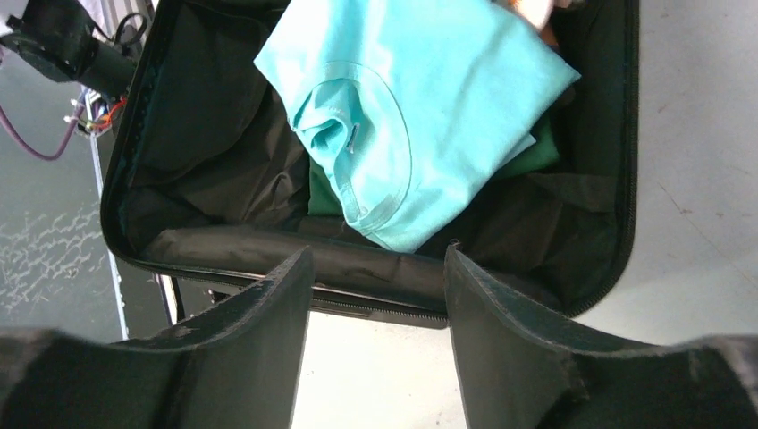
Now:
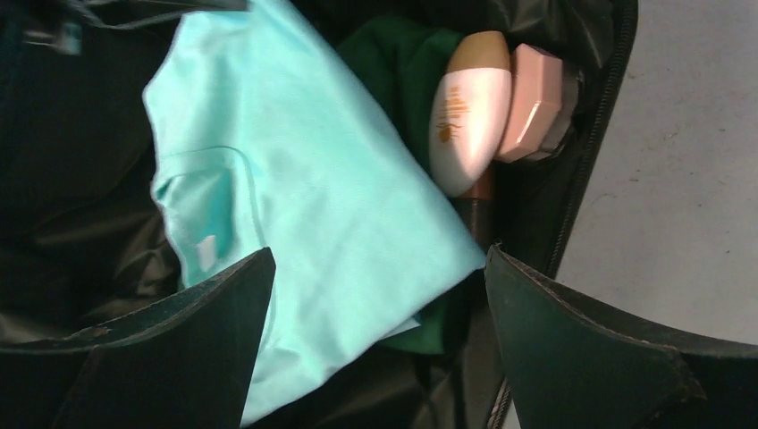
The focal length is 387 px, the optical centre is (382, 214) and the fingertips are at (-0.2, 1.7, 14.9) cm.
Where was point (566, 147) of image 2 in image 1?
out of view
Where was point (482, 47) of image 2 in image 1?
out of view
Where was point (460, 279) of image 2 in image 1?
[565, 86]
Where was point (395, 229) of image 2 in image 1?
[504, 66]
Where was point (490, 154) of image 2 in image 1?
[553, 2]
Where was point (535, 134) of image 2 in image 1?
out of view
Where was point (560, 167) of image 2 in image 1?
out of view
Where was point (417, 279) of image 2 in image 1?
[532, 94]
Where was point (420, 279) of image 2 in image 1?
[535, 93]
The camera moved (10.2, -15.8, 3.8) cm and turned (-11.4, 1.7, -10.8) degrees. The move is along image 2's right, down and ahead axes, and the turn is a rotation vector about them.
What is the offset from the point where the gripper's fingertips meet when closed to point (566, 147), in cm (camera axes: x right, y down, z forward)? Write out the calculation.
Same point in image 1: out of view, so can't triangulate
Estimated depth ≈ 20.6 cm
Right of the camera = (x − centre x) × depth ÷ focal length = (566 − 382) × 20.6 ÷ 387 = 9.8 cm
Down from the camera = (y − centre y) × depth ÷ focal length = (147 − 214) × 20.6 ÷ 387 = -3.6 cm
From the fingertips = (right, down, depth) − fingertips = (9.8, -3.6, 20.6) − (-0.2, 1.7, 14.9) = (10.0, -5.3, 5.7) cm
Between the fingers? no
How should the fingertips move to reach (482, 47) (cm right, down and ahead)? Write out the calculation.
Same point in image 1: out of view, so can't triangulate
Estimated depth ≈ 22.7 cm
Right of the camera = (x − centre x) × depth ÷ focal length = (482 − 382) × 22.7 ÷ 387 = 5.9 cm
Down from the camera = (y − centre y) × depth ÷ focal length = (47 − 214) × 22.7 ÷ 387 = -9.8 cm
From the fingertips = (right, down, depth) − fingertips = (5.9, -9.8, 22.7) − (-0.2, 1.7, 14.9) = (6.1, -11.5, 7.8) cm
Between the fingers? no
